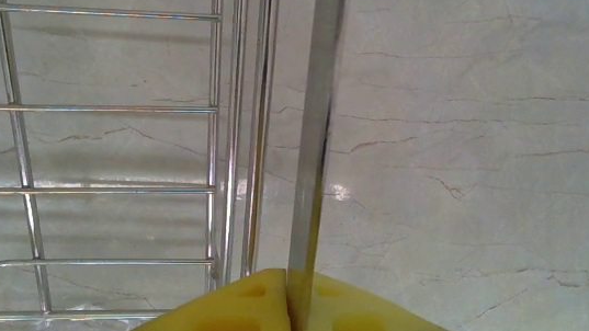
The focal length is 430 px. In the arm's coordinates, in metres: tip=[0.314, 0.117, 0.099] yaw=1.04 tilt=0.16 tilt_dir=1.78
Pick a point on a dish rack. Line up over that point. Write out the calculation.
Dish rack: pixel (218, 189)
Spot straight below the gripper: (261, 145)
Offset right in the image ≈ -0.018 m
Offset up in the image ≈ -0.020 m
Image right, in the arm's axes = (cos(yaw), sin(yaw)) = (cos(1.04), sin(1.04)) = (0.506, 0.862)
Image up, in the arm's axes = (-sin(yaw), cos(yaw)) = (-0.862, 0.506)
Move = offset right × image right + offset up × image up = -0.018 × (0.506, 0.862) + (-0.020) × (-0.862, 0.506) = (0.008, -0.026) m
Goal = tip + move = (0.314, 0.117) + (0.008, -0.026) = (0.322, 0.091) m
Distance to move = √(0.008² + (-0.026)²) = 0.027 m
Lined up before the move (within 0.02 m)? 0.027 ≥ 0.02, so no
